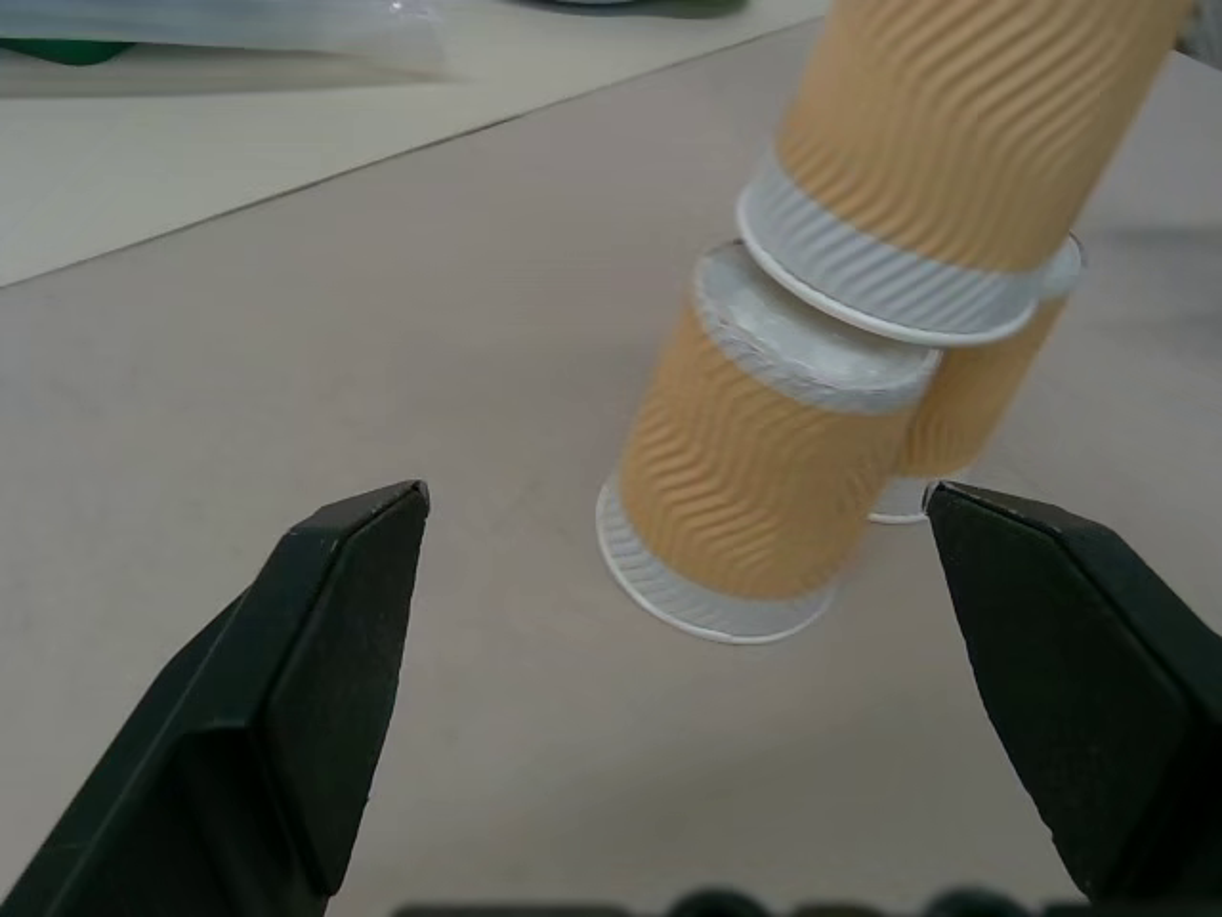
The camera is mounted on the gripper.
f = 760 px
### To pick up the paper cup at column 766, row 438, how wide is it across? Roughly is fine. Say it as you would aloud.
two inches

